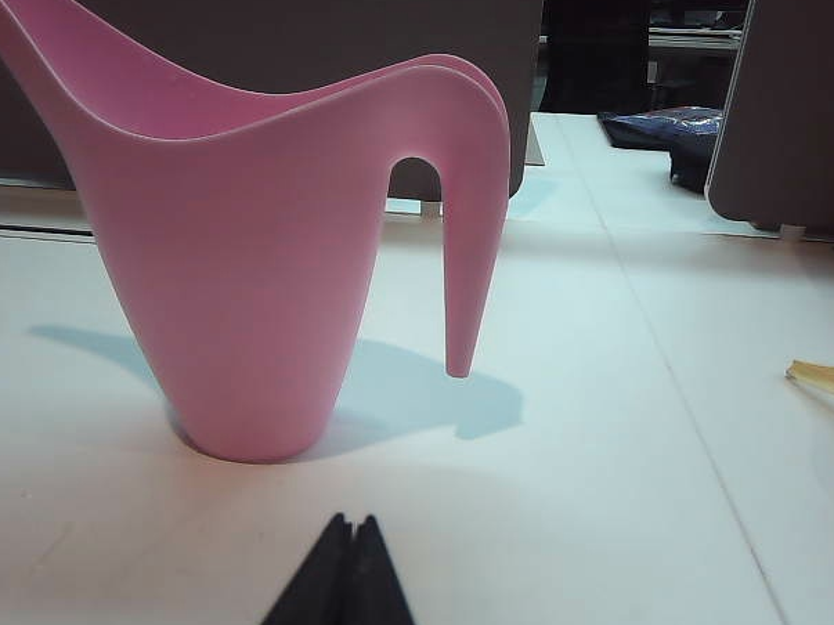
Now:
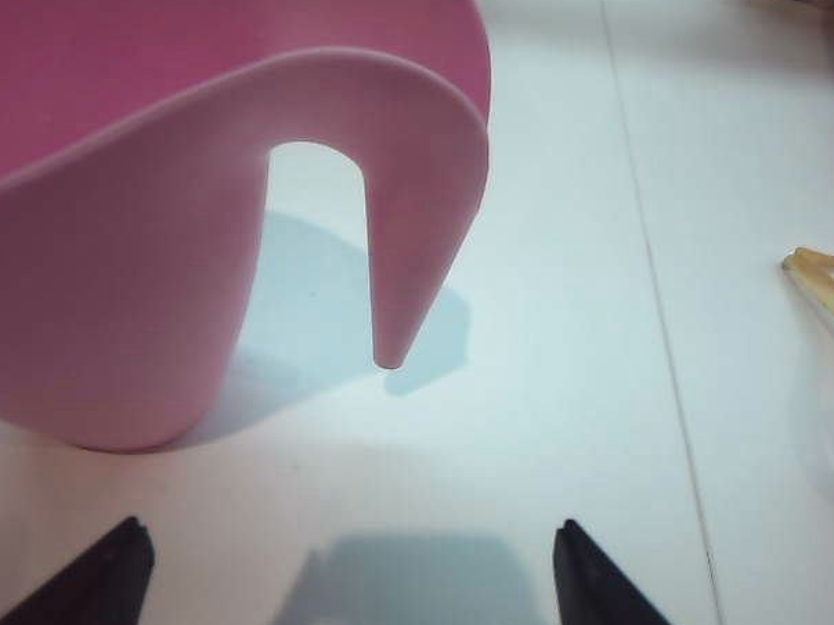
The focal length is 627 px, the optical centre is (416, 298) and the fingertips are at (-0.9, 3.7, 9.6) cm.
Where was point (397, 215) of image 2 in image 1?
[461, 196]
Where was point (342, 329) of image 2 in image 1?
[419, 400]
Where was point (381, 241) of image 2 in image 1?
[452, 222]
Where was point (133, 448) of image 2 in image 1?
[256, 458]
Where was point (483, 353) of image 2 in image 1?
[534, 419]
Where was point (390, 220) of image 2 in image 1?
[457, 200]
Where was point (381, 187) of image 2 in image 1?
[452, 176]
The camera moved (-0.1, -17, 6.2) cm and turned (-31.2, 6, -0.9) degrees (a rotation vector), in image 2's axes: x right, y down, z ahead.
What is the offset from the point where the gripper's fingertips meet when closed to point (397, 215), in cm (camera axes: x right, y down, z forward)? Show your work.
In image 1: (461, 196)
Lens distortion: small
Without the rotation = (461, 196) rotated by (31.2, -6, 0.9) degrees = (402, -235)
Disparity in y = -235 - 215 = -450 px
Pixels from centre = -235 - 298 = -533 px
Depth = (focal length * move down - pixels from centre * move ahead) / disparity = (627 * (-17) - (-533) * 6.2) / (-450) = (-10659 - (-3304.6)) / (-450) = -7354.4 / (-450) = 16.3 cm
Right of the camera = (x - centre x) * depth / focal length = (397 - 416) * 16.3 / 627 = -0.5 cm
Down from the camera = (y - centre y) * depth / focal length = (215 - 298) * 16.3 / 627 = -2.2 cm
Offset = (right, down, depth) - fingertips = (-0.5, -2.2, 16.3) - (-0.9, 3.7, 9.6) = (0.4, -5.9, 6.7) cm
If I closed now, would that point be between the fingertips? no
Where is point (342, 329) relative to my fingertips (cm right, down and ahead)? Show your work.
In image 1: (419, 400)
Lens distortion: small
Without the rotation = (419, 400) rotated by (31.2, -6, 0.9) degrees = (351, 44)
Disparity in y = 44 - 329 = -285 px
Pixels from centre = 44 - 298 = -254 px
Depth = (focal length * move down - pixels from centre * move ahead) / disparity = (627 * (-17) - (-254) * 6.2) / (-285) = (-10659 - (-1574.8)) / (-285) = -9084.2 / (-285) = 31.9 cm
Right of the camera = (x - centre x) * depth / focal length = (342 - 416) * 31.9 / 627 = -3.8 cm
Down from the camera = (y - centre y) * depth / focal length = (329 - 298) * 31.9 / 627 = 1.6 cm
Offset = (right, down, depth) - fingertips = (-3.8, 1.6, 31.9) - (-0.9, 3.7, 9.6) = (-2.9, -2.1, 22.3) cm
If I closed now, would that point be between the fingertips? no
